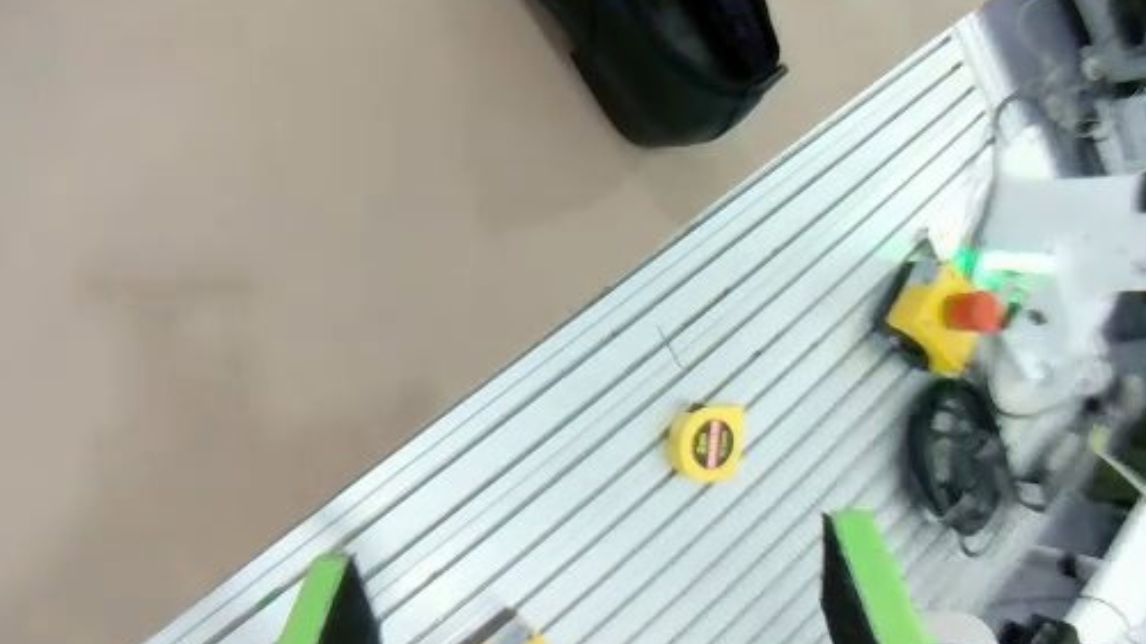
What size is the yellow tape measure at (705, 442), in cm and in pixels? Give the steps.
Actual size: about 6.0 cm
Endpoints: (705, 404), (705, 482)
Size in the image = 482 - 404 = 78 px
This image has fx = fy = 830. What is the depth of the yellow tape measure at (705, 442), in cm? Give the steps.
Depth = focal length * actual size / size in the image = 830 * 6.0 / 78 = 63.8 cm
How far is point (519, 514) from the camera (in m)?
0.585
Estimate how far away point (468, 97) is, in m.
0.415
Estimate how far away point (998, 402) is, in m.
0.794
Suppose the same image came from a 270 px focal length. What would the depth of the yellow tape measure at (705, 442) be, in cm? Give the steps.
Depth = focal length * actual size / size in the image = 270 * 6.0 / 78 = 20.8 cm
